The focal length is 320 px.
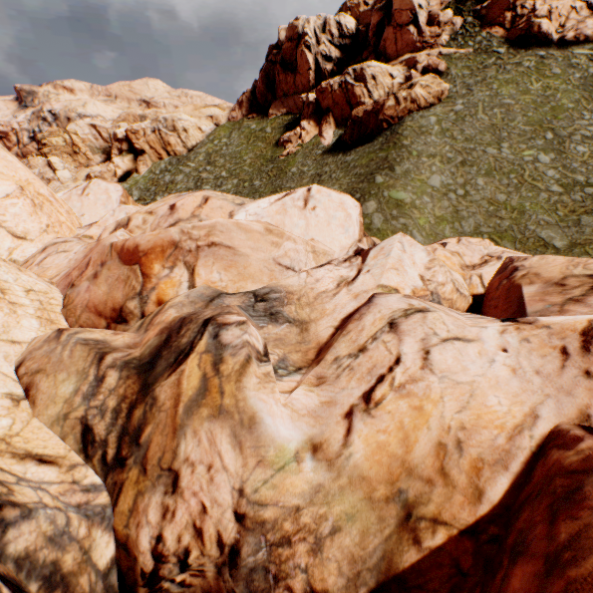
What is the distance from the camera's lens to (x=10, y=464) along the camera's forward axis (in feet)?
19.1

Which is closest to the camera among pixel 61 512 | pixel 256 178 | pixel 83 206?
pixel 61 512

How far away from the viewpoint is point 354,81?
3997 cm

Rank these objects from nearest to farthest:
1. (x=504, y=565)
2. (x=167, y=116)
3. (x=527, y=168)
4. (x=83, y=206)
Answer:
(x=504, y=565) < (x=83, y=206) < (x=527, y=168) < (x=167, y=116)

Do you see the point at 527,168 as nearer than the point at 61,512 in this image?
No

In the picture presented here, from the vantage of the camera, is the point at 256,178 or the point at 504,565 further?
the point at 256,178

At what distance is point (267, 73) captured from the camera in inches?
2025

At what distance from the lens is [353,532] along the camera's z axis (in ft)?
16.2

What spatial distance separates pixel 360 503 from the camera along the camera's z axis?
200 inches

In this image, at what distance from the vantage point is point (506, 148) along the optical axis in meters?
27.6

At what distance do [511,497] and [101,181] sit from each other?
81.1ft

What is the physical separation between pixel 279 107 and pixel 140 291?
165 ft

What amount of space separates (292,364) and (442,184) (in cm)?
2545

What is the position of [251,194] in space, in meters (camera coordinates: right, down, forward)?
(-5.26, -12.03, 38.12)

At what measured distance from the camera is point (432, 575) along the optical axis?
4307mm

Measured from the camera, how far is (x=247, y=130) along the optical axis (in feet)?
166

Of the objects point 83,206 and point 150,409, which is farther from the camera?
point 83,206

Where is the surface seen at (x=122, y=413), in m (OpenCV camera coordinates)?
(-3.62, 2.43, 6.72)

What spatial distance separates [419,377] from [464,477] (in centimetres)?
178

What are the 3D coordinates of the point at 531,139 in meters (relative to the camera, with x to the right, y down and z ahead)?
(20.76, -13.86, 27.70)

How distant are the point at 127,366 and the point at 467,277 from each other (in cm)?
1468

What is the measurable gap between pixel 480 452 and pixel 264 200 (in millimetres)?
11718

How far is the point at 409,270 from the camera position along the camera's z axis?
387 inches
